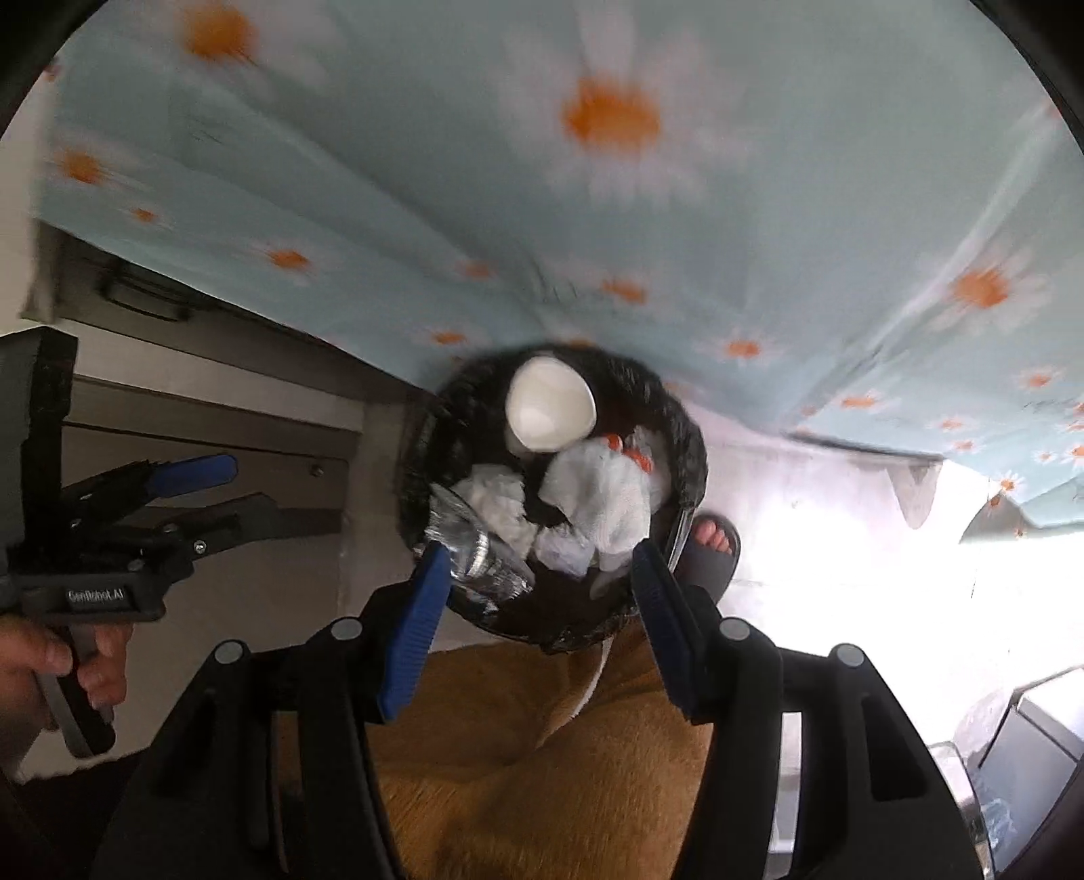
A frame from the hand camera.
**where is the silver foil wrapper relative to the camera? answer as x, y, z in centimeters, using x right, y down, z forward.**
-4.6, 7.2, 29.2

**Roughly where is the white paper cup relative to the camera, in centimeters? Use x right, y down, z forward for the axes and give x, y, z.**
0.9, -3.4, 33.2

